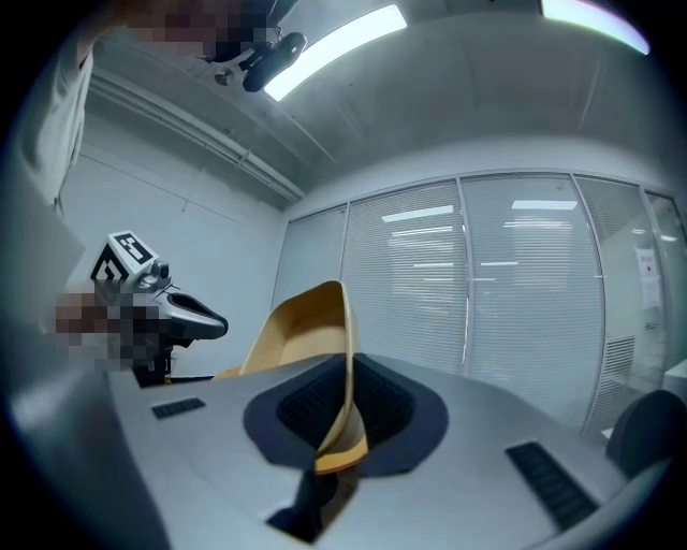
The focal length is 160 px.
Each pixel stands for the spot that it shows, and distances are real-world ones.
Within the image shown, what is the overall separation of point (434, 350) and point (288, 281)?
5.314ft

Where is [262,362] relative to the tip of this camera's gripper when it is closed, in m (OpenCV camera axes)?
(-0.081, 0.042, 0.041)

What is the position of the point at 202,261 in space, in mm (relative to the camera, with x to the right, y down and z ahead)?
(-1553, -120, 1418)

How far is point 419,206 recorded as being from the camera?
121.0 cm

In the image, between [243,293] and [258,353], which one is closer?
[258,353]

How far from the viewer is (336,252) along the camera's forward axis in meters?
1.561

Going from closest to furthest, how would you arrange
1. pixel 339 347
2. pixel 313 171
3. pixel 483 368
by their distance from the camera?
1. pixel 339 347
2. pixel 483 368
3. pixel 313 171

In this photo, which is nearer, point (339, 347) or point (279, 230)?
point (339, 347)

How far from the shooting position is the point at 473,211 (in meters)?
0.944

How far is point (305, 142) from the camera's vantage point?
189.7cm

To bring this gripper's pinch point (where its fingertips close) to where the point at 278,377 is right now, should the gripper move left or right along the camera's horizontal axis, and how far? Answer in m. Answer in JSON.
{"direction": "left", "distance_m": 0.026}

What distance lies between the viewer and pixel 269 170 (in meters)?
1.647

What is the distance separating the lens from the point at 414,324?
3.410 feet

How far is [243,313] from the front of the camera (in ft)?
5.538

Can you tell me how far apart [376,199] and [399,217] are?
1.119 feet

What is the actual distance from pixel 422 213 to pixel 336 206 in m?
0.921

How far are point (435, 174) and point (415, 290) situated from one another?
39.35 inches

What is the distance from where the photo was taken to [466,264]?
36.50 inches

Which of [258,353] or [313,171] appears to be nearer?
[258,353]

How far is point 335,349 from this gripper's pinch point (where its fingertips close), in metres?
0.045

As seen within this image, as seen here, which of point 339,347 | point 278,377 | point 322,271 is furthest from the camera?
point 322,271

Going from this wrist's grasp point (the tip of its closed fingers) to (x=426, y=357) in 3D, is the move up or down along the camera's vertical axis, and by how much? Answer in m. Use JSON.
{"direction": "down", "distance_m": 0.508}

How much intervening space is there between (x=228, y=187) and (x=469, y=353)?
9.491 ft

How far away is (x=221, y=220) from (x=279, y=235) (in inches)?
31.06

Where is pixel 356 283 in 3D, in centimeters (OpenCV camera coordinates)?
(9.5, 8.9, 136.6)

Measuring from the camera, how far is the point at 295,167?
7.433ft

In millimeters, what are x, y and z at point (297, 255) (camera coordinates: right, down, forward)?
(-570, -209, 1881)
